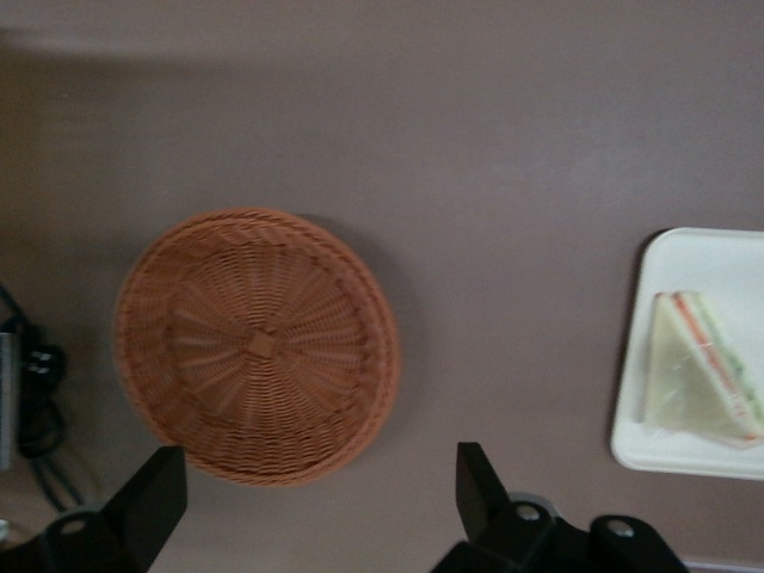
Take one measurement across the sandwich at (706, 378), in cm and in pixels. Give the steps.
Actual size ~ 13.6 cm
Opposite edges: (703, 433), (712, 308)
Size in pixels = sqrt((712 - 703)**2 + (433 - 308)**2) = 125 px
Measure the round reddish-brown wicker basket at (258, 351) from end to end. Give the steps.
Actual size ~ 29.1 cm
Opposite edges: (116, 346), (398, 346)
Size in pixels = 398 - 116 = 282 px
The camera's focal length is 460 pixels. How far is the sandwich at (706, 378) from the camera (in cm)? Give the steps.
Distance from the camera = focal length * actual size / size in pixels = 460 * 13.6 / 125 = 50.0 cm
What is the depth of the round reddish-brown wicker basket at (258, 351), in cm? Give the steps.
Distance from the camera = focal length * actual size / size in pixels = 460 * 29.1 / 282 = 47.5 cm
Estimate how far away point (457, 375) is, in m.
0.508
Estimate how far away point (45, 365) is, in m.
0.513
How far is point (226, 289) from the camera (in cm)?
49.7
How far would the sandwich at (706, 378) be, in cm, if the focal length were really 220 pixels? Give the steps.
Distance from the camera = focal length * actual size / size in pixels = 220 * 13.6 / 125 = 23.9 cm
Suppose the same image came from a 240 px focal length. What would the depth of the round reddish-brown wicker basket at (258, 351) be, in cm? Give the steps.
Distance from the camera = focal length * actual size / size in pixels = 240 * 29.1 / 282 = 24.8 cm
